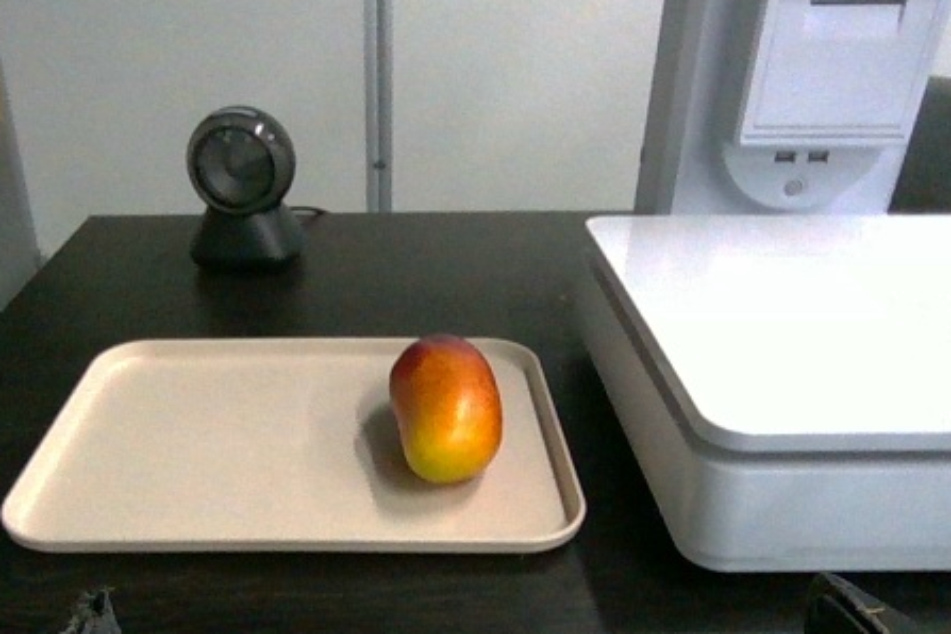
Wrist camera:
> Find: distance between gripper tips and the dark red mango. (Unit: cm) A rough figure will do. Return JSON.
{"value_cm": 35}
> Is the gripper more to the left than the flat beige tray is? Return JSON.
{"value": false}
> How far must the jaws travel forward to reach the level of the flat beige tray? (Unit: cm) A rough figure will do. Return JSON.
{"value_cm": 34}
